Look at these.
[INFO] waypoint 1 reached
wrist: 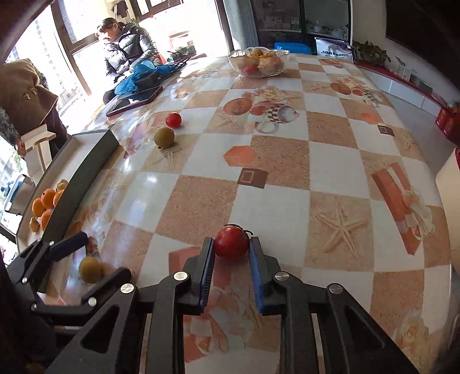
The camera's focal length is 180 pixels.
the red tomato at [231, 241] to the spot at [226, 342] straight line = 7.5 centimetres.
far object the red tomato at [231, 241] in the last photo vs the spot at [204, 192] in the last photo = The spot at [204, 192] in the last photo.
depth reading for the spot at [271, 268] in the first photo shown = 8.7 centimetres.
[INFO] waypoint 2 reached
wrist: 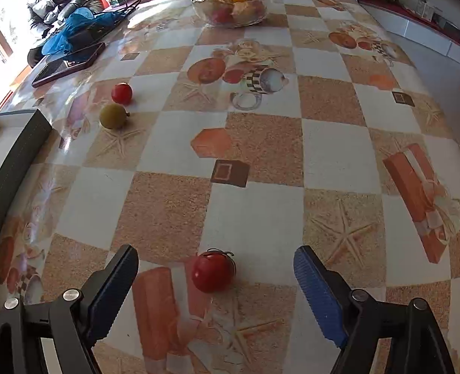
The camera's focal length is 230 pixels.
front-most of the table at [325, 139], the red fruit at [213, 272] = The red fruit.
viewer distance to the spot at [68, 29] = 29.3 centimetres.
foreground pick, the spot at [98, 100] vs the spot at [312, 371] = The spot at [312, 371].
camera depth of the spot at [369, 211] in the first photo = 12.2 centimetres.
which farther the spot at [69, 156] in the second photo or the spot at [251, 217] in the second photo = The spot at [69, 156] in the second photo.
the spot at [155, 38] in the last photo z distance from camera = 28.7 centimetres.
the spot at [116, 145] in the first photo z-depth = 23.9 centimetres.
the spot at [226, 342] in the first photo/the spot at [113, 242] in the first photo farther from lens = The spot at [113, 242] in the first photo.
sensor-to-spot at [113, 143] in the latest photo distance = 18.9 centimetres.
